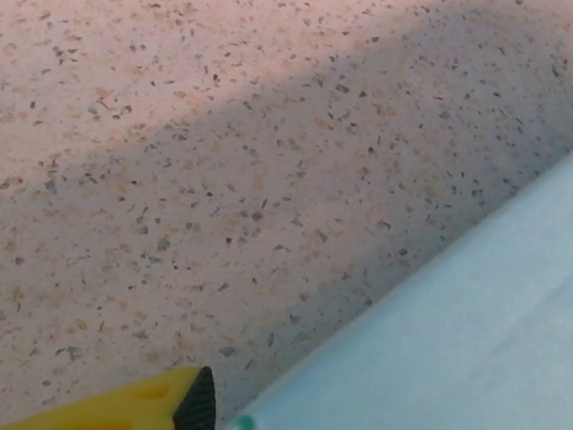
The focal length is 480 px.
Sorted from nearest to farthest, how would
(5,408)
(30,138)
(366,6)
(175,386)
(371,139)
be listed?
(175,386)
(5,408)
(30,138)
(371,139)
(366,6)

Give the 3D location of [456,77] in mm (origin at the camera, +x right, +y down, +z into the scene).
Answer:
(66, -54, 186)

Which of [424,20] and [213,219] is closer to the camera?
[213,219]

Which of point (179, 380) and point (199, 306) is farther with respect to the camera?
point (199, 306)

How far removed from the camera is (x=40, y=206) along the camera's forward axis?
0.439 ft

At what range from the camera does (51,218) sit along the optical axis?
0.133 meters

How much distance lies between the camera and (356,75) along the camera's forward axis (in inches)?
6.88

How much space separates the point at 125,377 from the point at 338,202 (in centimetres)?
8.1

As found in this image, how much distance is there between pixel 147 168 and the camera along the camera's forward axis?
0.145 metres

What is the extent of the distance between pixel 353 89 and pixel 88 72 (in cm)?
8.9

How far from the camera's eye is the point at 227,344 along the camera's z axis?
13.3 centimetres

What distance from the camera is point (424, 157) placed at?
0.169 metres

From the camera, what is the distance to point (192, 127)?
0.501 ft

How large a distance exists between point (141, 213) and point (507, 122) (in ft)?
0.457

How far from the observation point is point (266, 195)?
151mm

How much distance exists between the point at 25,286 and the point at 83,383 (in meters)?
0.030

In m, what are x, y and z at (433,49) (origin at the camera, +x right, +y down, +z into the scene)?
(0.058, -0.065, 0.188)
